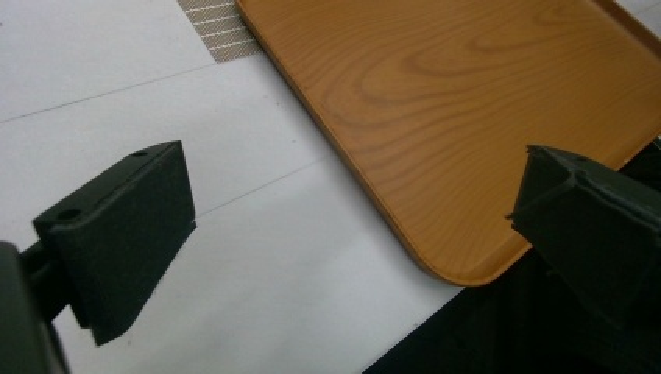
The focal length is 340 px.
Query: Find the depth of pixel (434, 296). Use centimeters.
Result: Approx. 18.4 cm.
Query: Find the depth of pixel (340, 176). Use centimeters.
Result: Approx. 20.4 cm.
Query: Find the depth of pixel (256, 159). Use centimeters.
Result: Approx. 19.5 cm.
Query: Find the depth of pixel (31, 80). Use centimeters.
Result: Approx. 18.3 cm.
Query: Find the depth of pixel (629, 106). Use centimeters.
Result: Approx. 29.7 cm.
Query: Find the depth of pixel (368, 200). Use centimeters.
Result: Approx. 20.2 cm.
